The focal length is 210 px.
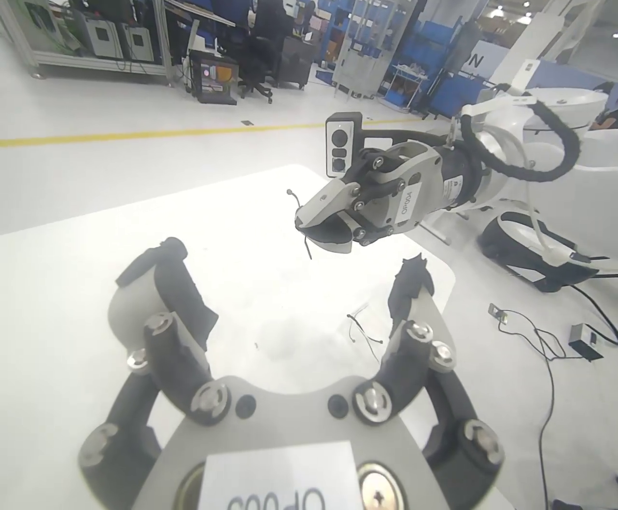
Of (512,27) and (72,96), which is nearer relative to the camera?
(72,96)

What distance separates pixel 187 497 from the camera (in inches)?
1.81

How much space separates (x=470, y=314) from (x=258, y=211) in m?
1.638

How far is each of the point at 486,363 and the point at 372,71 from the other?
554.0cm

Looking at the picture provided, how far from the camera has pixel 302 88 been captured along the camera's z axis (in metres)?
4.187

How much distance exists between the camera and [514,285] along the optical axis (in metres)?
1.793

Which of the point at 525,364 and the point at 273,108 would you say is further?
the point at 273,108

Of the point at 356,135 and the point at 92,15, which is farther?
the point at 92,15

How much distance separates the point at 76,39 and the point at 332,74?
4.519 meters

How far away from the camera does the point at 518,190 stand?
18.6 centimetres

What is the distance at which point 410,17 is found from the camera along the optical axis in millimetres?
4207

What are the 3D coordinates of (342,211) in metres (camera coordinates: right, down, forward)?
(0.036, -0.034, 0.172)

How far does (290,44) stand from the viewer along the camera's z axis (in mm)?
3392

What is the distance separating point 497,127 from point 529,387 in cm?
173.7

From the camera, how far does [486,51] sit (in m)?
4.259

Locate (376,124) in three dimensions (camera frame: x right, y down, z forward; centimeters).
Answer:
(139.1, -225.9, 378.6)

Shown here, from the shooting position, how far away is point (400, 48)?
4.616 m
